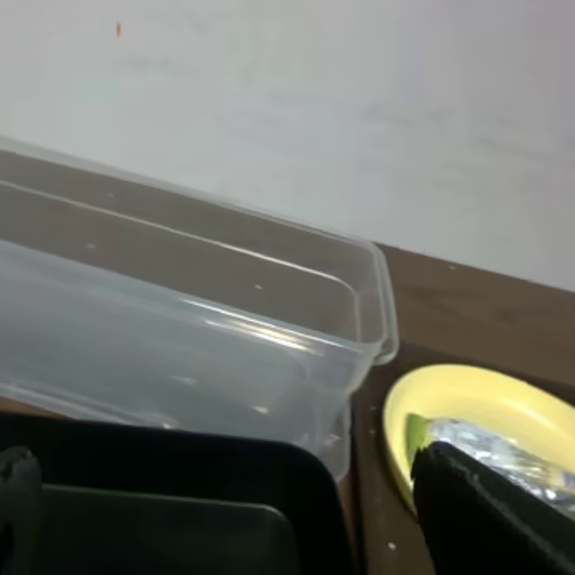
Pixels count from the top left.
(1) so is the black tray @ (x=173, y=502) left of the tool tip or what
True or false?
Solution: true
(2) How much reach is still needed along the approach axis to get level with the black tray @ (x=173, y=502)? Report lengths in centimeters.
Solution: It's 12.3 cm.
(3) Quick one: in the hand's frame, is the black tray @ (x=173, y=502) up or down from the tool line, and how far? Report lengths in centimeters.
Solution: You'd move 14.8 cm down.
